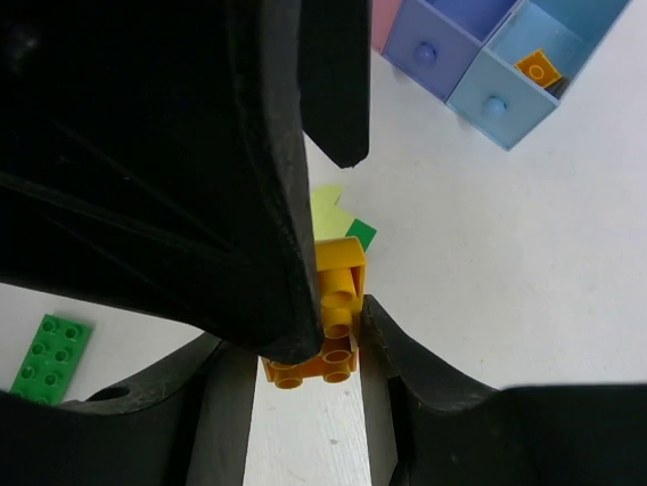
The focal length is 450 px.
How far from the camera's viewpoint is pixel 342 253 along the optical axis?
0.116 meters

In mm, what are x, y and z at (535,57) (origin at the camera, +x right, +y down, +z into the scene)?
(185, -162, 391)

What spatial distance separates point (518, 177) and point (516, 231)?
0.052 metres

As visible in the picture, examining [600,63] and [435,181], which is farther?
[600,63]

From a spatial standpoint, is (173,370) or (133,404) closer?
(133,404)

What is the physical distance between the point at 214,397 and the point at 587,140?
1.495 feet

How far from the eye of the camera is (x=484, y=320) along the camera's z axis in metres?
0.361

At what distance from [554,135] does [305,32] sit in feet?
1.180

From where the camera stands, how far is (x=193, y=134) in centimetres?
6.0

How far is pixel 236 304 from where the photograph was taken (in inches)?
3.49

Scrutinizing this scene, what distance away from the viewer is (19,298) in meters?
0.319

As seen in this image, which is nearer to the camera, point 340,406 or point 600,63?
point 340,406

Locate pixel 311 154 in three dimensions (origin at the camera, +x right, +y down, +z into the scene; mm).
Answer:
(-10, -75, 382)

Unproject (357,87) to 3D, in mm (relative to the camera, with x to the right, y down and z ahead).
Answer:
(11, -53, 154)

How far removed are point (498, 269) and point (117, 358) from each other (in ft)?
0.998

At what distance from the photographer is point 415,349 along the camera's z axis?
0.097m

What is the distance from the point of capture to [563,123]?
42.9 centimetres

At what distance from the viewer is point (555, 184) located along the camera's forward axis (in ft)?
1.337

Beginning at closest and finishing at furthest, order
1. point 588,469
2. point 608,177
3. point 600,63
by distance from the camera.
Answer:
point 588,469, point 608,177, point 600,63

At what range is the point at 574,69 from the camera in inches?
15.04

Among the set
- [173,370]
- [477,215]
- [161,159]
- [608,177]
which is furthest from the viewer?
[608,177]

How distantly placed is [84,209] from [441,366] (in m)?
0.069
